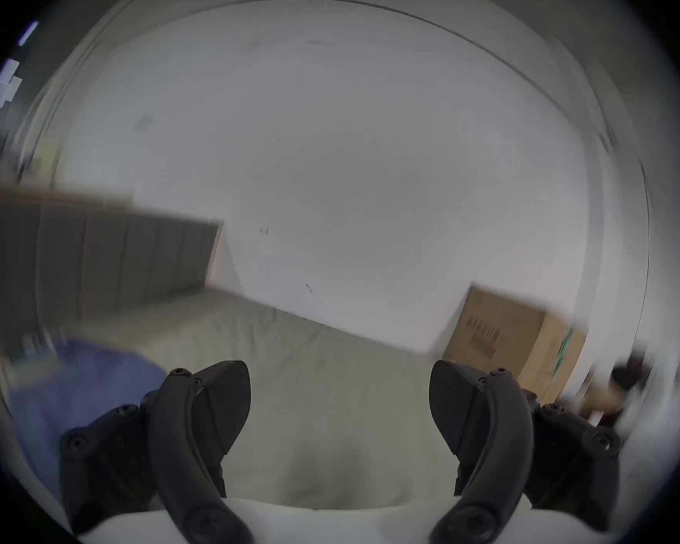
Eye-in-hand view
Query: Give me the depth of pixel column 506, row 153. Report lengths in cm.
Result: I'd say 108.7 cm.
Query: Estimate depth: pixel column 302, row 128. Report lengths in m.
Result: 1.072 m, roughly.
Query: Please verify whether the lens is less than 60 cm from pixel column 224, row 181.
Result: No.
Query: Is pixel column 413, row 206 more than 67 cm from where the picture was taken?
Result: Yes.
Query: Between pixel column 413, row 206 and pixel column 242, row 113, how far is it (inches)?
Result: I get 47.1 in.
